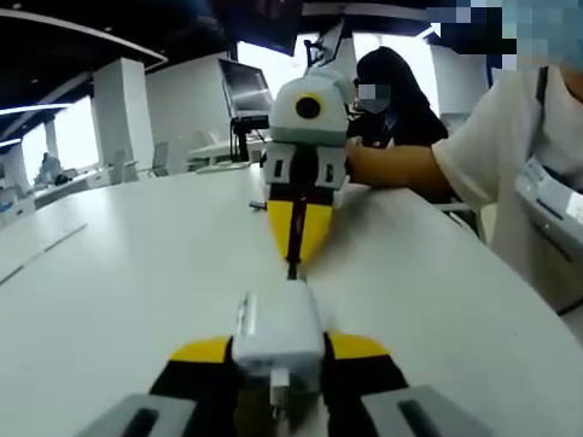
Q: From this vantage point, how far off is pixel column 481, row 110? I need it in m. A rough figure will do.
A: Pixel column 481, row 110 sits 0.26 meters from the camera.
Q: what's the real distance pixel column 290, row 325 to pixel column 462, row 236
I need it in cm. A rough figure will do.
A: Going straight from pixel column 290, row 325 to pixel column 462, row 236 covers 21 centimeters.
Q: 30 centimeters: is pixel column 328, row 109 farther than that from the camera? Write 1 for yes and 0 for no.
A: 0
